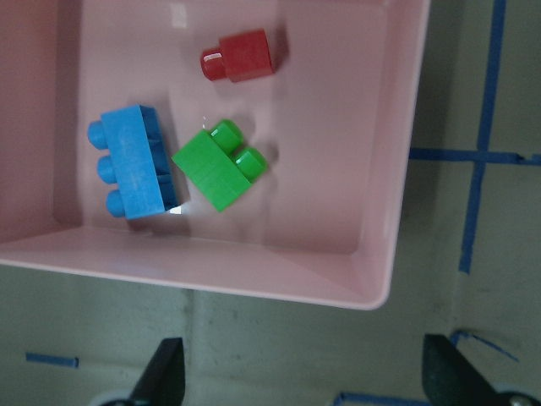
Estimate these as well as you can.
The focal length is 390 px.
How far does the red block at (241, 58) sit to either side of the jaws (cm)? A rough figure will do. Write numbers in words.
=> Four centimetres to the left
How far does the blue block at (136, 165) sit to either side of the jaws (cm)? A rough figure will do. Write numbers in words.
=> Thirteen centimetres to the left
Along the gripper's forward direction, how far do the fingertips have left to the blue block at (136, 165) (cm)? A rough figure will do. Write numbers in words.
=> Nineteen centimetres
image from the wrist: is it up or down to get on the red block at (241, 58)
=> Up
Up-down offset from the TCP line to the blue block at (136, 165), per the wrist camera (cm)? A rough figure will do. Write numbers in words.
=> Seven centimetres up
